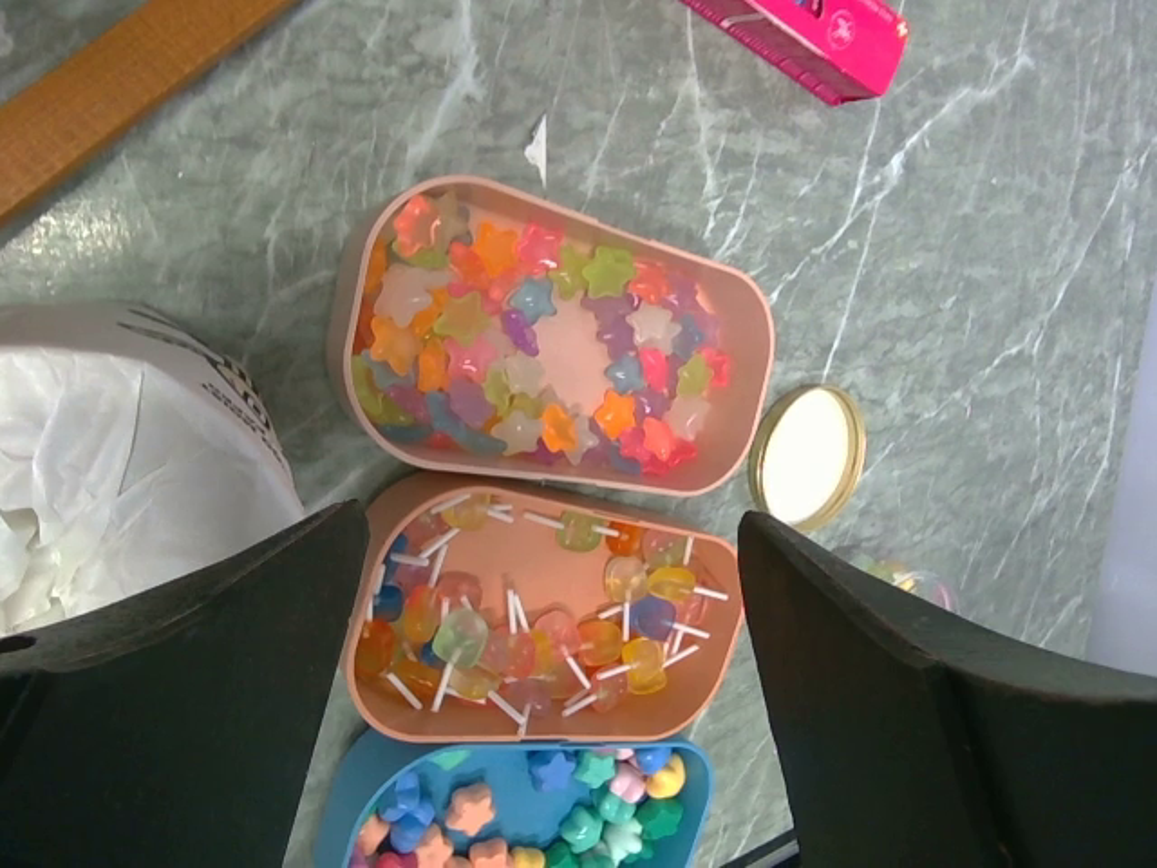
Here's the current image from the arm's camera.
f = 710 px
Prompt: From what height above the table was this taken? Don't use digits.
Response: Eleven inches

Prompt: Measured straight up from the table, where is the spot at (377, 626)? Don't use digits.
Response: One inch

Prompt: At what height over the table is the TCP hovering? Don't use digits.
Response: Six inches

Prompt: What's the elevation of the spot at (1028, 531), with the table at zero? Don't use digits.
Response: Zero inches

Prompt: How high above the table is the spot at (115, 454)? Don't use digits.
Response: Four inches

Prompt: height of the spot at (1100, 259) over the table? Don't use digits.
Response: Zero inches

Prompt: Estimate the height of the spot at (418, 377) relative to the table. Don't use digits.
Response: One inch

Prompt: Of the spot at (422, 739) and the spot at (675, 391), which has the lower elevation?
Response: The spot at (675, 391)

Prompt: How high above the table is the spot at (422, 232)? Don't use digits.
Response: One inch

